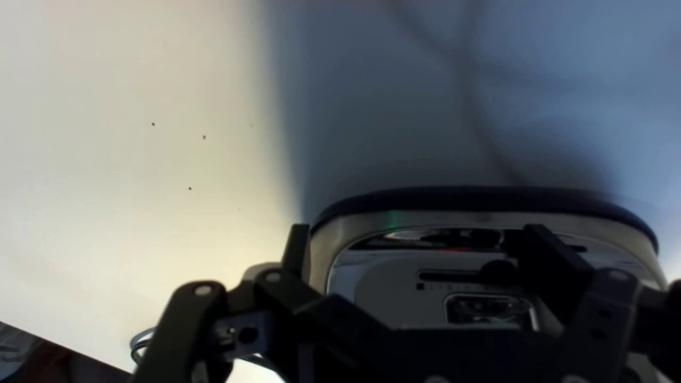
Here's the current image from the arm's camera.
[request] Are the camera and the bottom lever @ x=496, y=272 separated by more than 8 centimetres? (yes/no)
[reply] yes
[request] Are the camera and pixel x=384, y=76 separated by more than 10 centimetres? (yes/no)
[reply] yes
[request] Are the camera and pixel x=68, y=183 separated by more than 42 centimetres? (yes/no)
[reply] no
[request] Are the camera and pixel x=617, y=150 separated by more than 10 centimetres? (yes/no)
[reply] yes
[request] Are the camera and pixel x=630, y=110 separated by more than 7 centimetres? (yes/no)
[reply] yes
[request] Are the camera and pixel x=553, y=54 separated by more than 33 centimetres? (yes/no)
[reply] no
